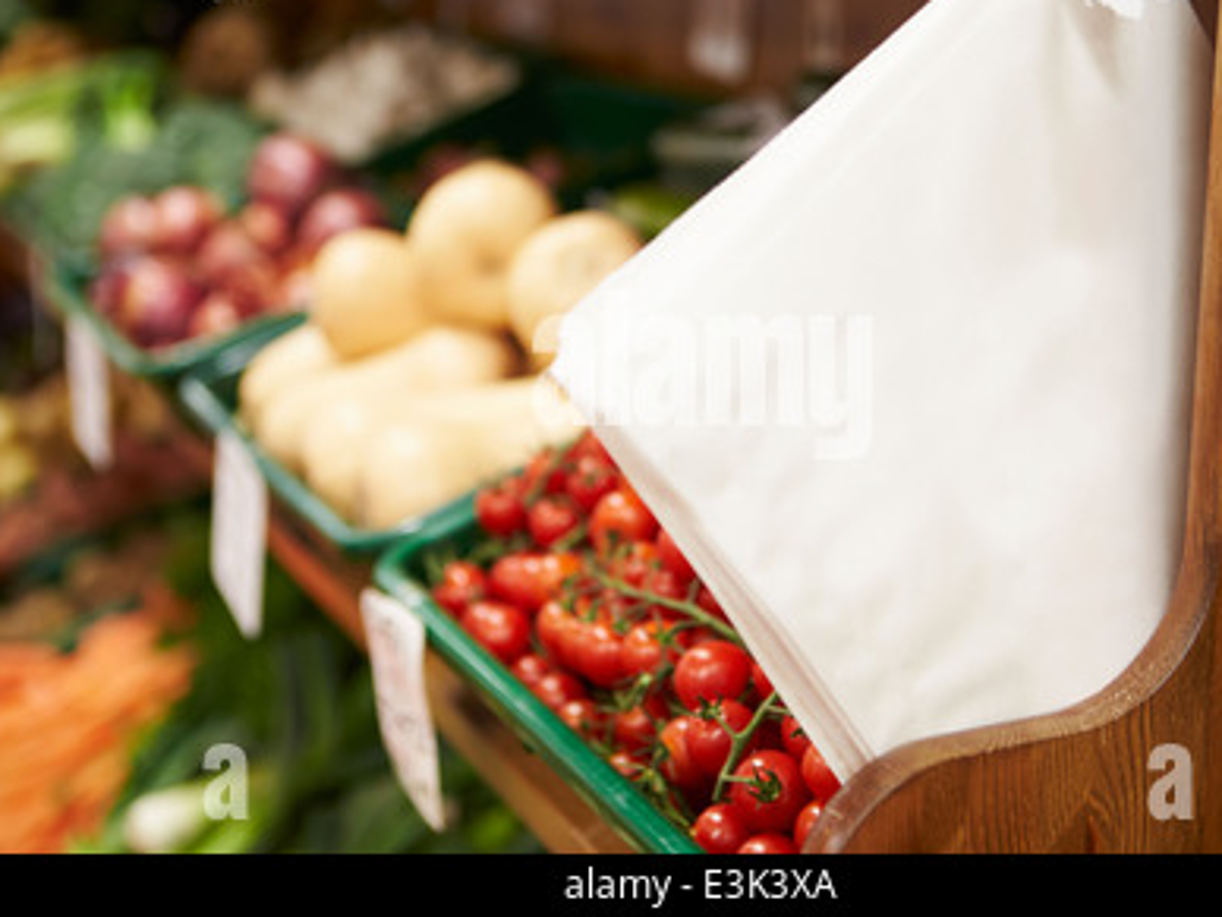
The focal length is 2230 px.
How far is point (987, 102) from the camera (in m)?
0.942
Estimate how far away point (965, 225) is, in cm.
94.2
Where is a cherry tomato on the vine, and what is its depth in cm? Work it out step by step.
Location: (770, 792)
Edges: (757, 751), (779, 830)
Span in the image = sqrt((779 - 757)^2 + (830 - 751)^2) = 82 px
Actual span: about 3.8 cm
Depth = focal length * actual span / span in the image = 2230 * 3.8 / 82 = 103.3 cm
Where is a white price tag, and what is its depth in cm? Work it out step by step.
Location: (404, 701)
Edges: (376, 590), (436, 830)
Span in the image = sqrt((436 - 376)^2 + (830 - 590)^2) = 247 px
Actual span: about 13.7 cm
Depth = focal length * actual span / span in the image = 2230 * 13.7 / 247 = 123.7 cm
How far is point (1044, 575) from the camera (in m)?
0.970
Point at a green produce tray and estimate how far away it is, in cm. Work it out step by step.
Location: (518, 697)
Edges: (395, 546), (659, 852)
Span in the image = sqrt((659 - 395)^2 + (852 - 546)^2) = 404 px
Actual span: about 20.6 cm
Depth = focal length * actual span / span in the image = 2230 * 20.6 / 404 = 113.7 cm
